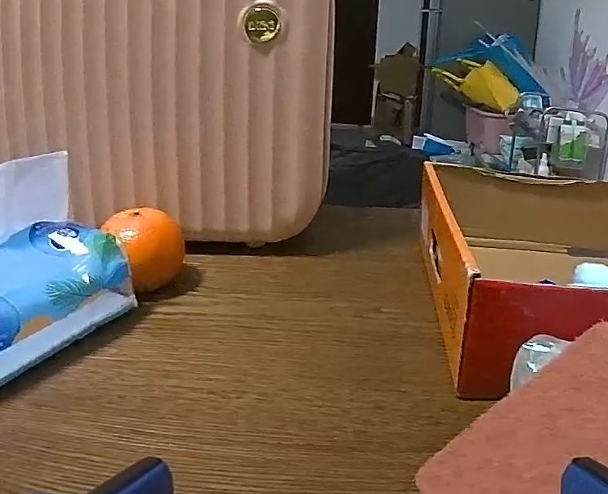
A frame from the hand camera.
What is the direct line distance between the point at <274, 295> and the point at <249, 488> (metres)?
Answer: Roughly 0.186 metres.
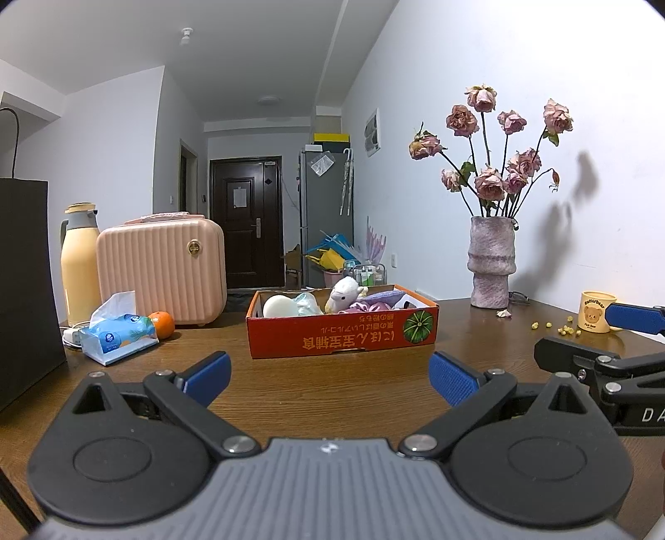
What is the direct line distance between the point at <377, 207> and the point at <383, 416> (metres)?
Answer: Roughly 2.310 metres.
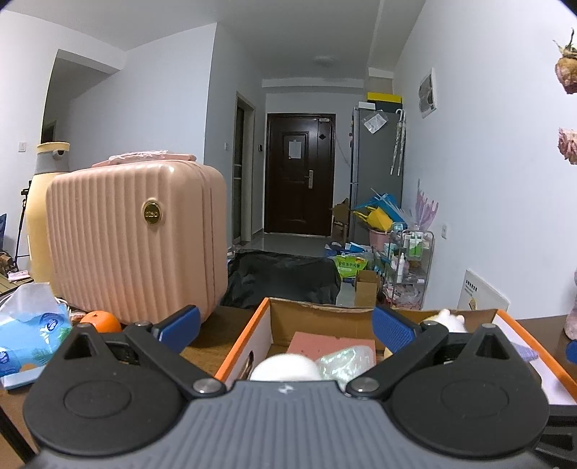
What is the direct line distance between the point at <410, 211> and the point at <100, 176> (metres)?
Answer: Roughly 2.491 metres.
